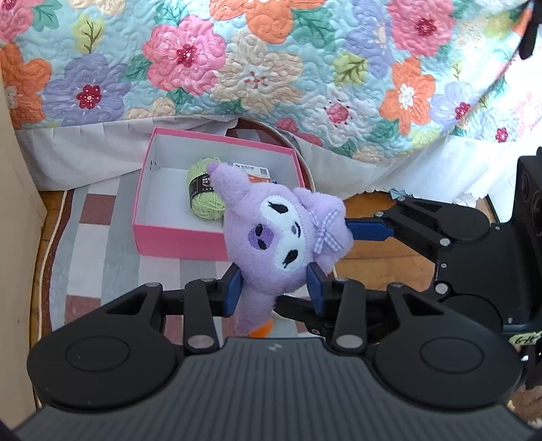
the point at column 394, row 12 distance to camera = 30 centimetres
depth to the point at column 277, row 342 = 6 centimetres
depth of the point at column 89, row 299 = 30 centimetres
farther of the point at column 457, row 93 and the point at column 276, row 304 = The point at column 457, row 93
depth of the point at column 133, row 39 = 30 centimetres
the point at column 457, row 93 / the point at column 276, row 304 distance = 58 centimetres
